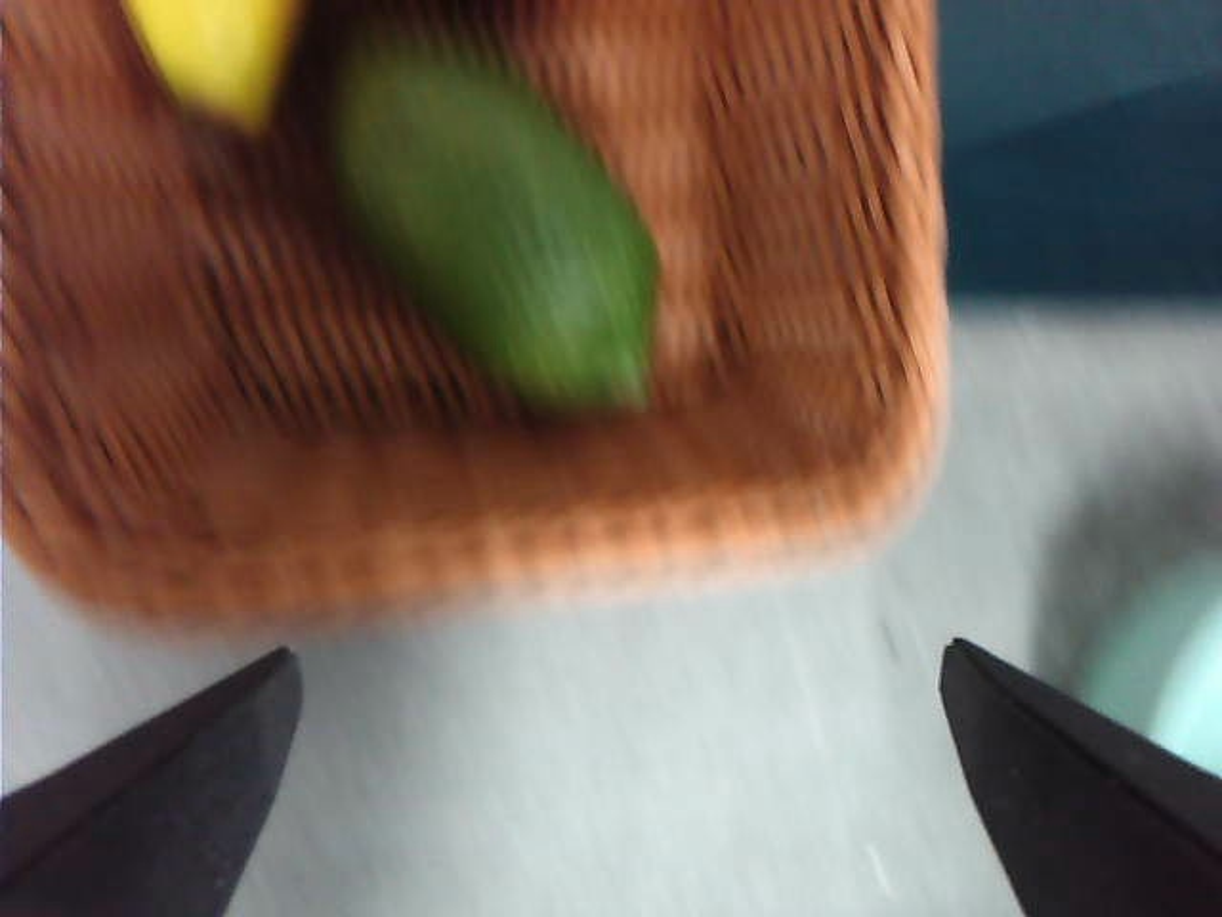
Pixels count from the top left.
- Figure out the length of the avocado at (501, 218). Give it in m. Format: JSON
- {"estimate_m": 0.094}
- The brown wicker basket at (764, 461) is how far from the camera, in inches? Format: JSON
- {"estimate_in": 8.2}
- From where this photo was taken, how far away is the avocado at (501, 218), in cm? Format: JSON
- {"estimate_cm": 17.5}
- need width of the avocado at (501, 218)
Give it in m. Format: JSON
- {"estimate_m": 0.049}
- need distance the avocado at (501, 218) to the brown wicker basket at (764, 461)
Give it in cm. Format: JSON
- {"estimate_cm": 8.4}
